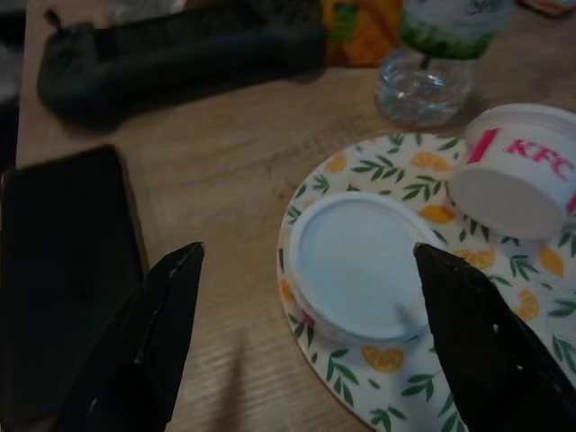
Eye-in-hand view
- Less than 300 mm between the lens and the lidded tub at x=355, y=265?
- yes
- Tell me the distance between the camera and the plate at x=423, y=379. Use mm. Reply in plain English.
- Approximately 156 mm.
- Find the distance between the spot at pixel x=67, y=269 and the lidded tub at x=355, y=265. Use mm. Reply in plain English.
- Approximately 143 mm.
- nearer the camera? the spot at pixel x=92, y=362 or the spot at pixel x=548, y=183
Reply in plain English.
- The closer one is the spot at pixel x=92, y=362.
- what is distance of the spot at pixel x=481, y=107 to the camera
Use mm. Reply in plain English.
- Close to 255 mm.
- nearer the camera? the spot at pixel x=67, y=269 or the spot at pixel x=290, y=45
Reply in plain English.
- The closer one is the spot at pixel x=67, y=269.
